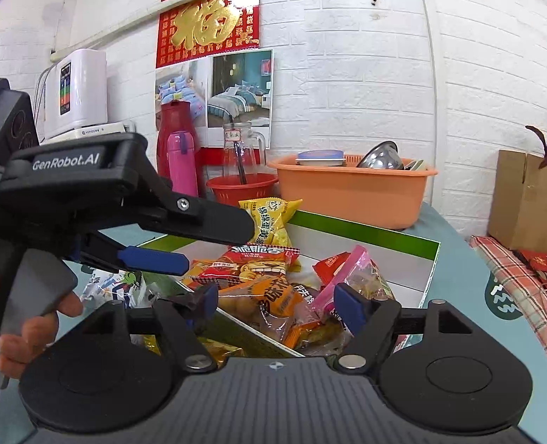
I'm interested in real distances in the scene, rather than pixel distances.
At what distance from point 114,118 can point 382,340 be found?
3.383 ft

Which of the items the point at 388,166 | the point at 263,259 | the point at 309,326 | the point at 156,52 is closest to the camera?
the point at 309,326

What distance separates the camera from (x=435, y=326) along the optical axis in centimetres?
6.6

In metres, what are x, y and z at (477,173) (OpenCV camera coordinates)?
(0.553, -0.132, 0.547)

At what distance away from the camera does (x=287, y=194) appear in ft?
1.59

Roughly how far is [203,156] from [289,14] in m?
0.48

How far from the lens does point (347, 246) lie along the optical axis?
31.7 cm

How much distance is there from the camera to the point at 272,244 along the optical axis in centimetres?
32.2

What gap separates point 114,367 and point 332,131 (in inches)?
26.41

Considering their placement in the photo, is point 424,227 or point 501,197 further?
point 501,197

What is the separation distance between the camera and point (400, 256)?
272 mm

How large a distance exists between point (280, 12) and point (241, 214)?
2.325 ft

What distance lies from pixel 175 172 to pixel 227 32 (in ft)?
1.42

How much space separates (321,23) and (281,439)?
0.76 metres

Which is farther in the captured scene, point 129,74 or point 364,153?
point 129,74

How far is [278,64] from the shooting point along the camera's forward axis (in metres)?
0.60

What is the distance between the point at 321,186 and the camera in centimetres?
43.5

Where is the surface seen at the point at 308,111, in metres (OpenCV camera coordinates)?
(0.089, -0.284, 0.632)

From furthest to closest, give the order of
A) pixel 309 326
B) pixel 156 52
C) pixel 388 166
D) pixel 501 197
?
1. pixel 156 52
2. pixel 501 197
3. pixel 388 166
4. pixel 309 326

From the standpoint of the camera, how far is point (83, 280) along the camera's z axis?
31.3cm

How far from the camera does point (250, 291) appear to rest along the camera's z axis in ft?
0.58

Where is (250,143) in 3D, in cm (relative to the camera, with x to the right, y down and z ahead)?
(-5.6, -19.3, 63.0)

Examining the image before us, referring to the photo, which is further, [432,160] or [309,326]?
[432,160]
